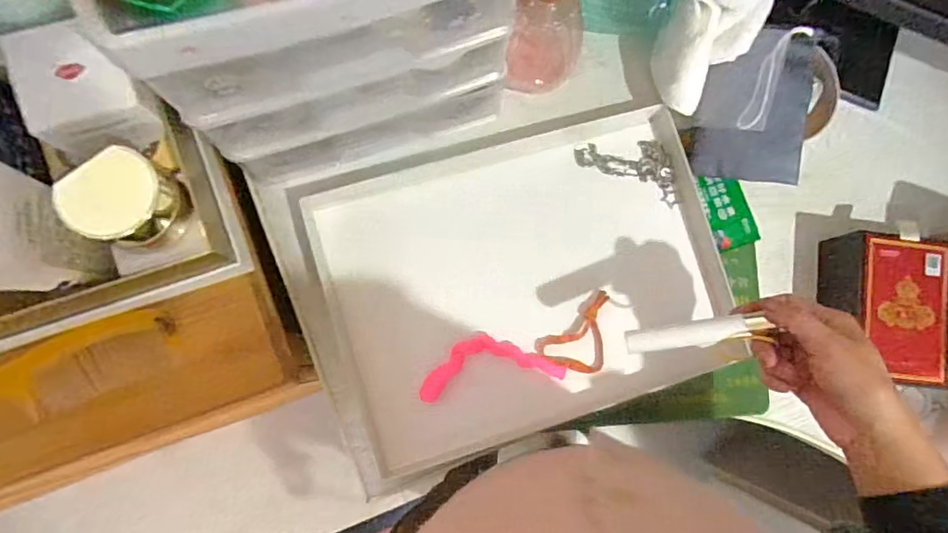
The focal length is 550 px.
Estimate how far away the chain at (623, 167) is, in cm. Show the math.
Edges: (573, 152), (677, 198)
True span ≈ 11.1 cm
Span in pixels = √((677 − 573)² + (198 − 152)²) = 114 px
Depth = focal length × true span ÷ span in pixels = 550 × 11.1 ÷ 114 = 53.6 cm
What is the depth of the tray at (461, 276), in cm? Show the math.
Edges: (308, 348), (701, 201)
True span ≈ 37.8 cm
Span in pixels = √((701 − 308)² + (348 − 201)²) = 420 px
Depth = focal length × true span ÷ span in pixels = 550 × 37.8 ÷ 420 = 49.5 cm
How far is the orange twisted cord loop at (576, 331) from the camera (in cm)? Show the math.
Edges: (593, 293), (592, 374)
True span ≈ 7.5 cm
Span in pixels = √((593 − 592)² + (374 − 293)²) = 81 px
Depth = focal length × true span ÷ span in pixels = 550 × 7.5 ÷ 81 = 50.9 cm
